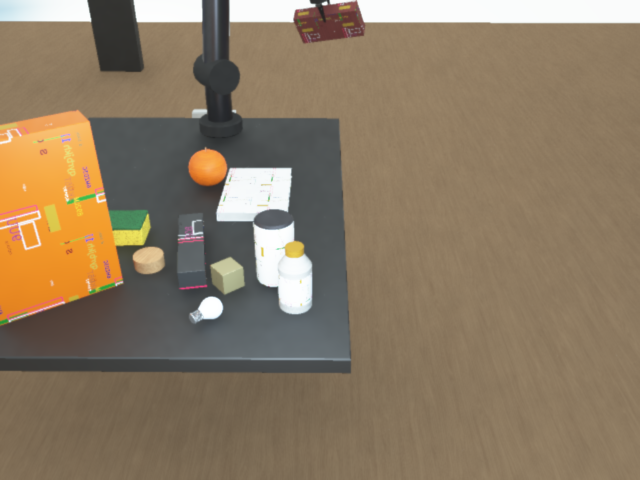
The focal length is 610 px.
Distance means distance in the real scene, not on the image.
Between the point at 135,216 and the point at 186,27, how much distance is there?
443.6 centimetres

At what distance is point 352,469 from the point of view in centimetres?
146.5

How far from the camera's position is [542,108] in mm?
3540

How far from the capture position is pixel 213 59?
1.515 meters

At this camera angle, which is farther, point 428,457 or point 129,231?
point 428,457

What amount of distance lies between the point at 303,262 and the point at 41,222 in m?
0.401

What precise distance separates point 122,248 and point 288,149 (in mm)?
542

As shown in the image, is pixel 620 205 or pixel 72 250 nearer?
pixel 72 250

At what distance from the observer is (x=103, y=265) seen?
102.2 cm

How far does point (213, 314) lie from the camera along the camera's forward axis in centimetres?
96.1

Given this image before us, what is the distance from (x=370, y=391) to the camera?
1.677m

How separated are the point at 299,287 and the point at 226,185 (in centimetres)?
44.9

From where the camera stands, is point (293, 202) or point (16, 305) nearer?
point (16, 305)

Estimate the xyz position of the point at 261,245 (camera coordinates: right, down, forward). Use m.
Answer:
(-0.096, 0.009, 1.008)

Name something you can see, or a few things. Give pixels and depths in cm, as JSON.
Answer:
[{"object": "cube", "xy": [227, 275], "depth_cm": 101.9}]

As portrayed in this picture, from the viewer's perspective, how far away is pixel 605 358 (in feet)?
5.863

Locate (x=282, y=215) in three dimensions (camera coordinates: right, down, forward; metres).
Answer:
(-0.062, -0.041, 1.016)

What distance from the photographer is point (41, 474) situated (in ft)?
4.765
